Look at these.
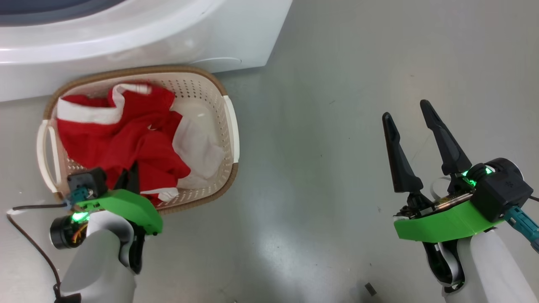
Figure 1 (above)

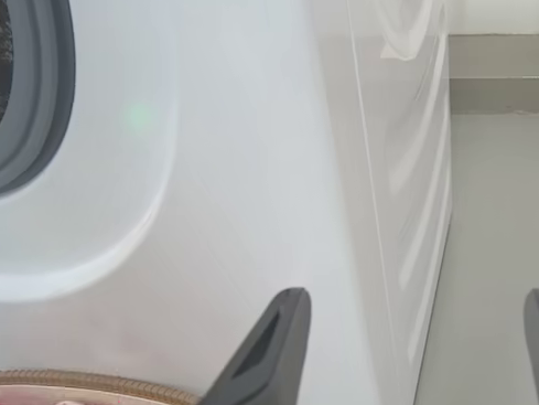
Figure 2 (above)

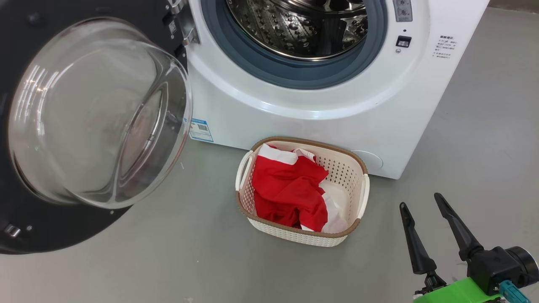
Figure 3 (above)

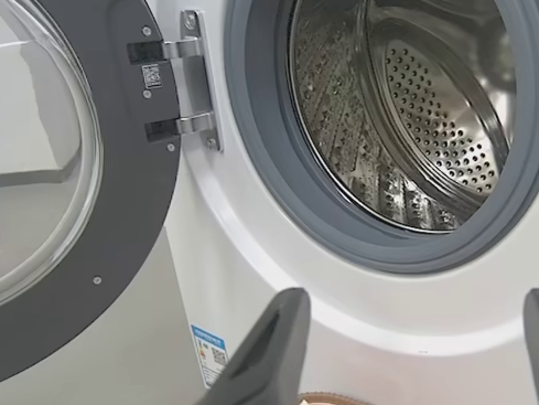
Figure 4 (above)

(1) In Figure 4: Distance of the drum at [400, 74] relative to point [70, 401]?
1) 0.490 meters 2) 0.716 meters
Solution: 2)
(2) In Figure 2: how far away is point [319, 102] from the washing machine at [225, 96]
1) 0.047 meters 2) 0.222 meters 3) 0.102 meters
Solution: 1)
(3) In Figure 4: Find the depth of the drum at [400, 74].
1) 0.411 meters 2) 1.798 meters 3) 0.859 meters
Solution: 3)
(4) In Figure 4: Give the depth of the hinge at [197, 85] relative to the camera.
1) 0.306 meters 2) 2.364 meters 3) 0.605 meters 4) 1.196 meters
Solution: 3)
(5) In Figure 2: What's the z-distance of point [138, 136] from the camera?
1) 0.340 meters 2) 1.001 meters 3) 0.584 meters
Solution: 1)
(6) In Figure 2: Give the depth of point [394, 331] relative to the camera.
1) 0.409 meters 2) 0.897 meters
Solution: 1)
